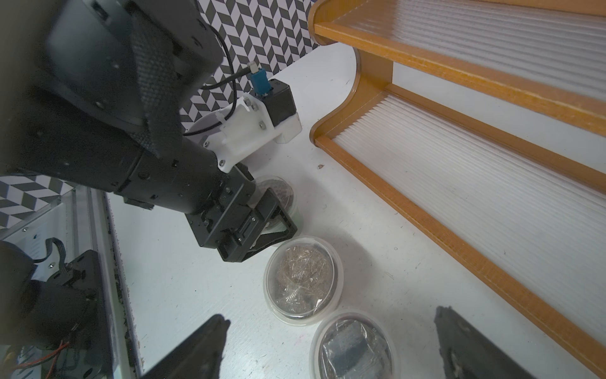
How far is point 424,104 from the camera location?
357 millimetres

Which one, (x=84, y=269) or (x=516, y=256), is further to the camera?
(x=84, y=269)

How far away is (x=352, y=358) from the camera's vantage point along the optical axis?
0.536 ft

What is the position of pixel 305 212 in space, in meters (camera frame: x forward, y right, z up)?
(0.302, -0.017, -0.019)

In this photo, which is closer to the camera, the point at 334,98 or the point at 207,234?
the point at 207,234

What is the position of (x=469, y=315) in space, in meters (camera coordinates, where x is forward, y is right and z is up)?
(0.208, 0.147, -0.107)

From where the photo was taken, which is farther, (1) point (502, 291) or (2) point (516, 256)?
(2) point (516, 256)

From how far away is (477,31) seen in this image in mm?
183

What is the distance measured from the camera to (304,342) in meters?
0.222

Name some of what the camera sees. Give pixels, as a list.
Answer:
- seed container [278, 191]

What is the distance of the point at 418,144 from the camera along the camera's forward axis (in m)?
0.323

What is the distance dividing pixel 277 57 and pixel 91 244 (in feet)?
1.867

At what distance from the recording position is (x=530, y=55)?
153mm

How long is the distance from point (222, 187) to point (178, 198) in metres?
0.033

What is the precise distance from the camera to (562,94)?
122 millimetres

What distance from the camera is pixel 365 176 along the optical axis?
285 millimetres

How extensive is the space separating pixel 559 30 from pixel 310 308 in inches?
11.25

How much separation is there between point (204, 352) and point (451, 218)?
0.270 metres
